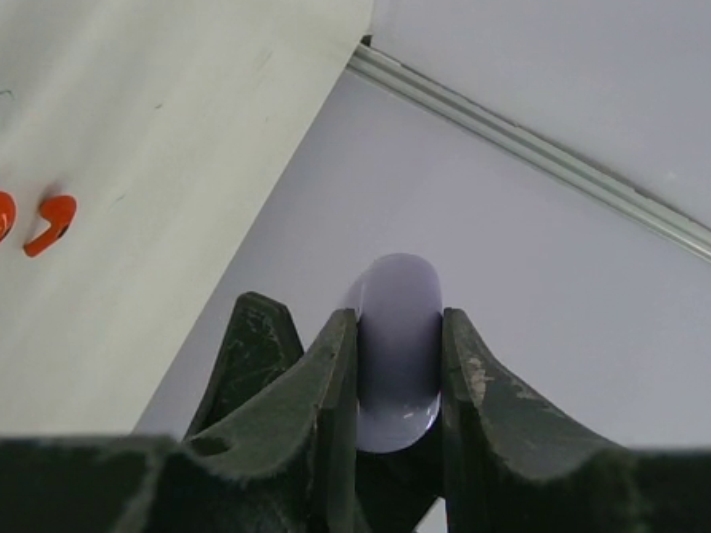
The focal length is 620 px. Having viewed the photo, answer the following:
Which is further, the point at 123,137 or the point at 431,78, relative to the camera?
the point at 431,78

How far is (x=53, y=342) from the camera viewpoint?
0.378m

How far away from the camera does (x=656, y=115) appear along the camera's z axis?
0.670 metres

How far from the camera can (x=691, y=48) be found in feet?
1.818

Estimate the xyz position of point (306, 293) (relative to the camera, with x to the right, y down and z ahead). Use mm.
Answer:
(-60, 33, 789)

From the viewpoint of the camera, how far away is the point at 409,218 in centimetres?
81.7

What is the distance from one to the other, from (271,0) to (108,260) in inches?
7.92

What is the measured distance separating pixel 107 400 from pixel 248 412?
0.502m

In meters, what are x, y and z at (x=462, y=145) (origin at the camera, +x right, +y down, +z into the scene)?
(0.148, -0.167, 0.843)

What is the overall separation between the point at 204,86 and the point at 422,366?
0.306 metres

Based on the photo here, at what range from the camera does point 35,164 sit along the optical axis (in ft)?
0.874

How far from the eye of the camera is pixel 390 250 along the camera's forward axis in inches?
31.78

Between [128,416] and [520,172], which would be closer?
[128,416]

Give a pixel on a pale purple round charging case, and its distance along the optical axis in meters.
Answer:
(400,355), 0.139 meters

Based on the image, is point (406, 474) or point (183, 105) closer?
point (406, 474)

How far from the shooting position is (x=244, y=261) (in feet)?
2.594

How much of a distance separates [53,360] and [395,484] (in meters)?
0.252

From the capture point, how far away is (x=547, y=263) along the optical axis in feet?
2.678
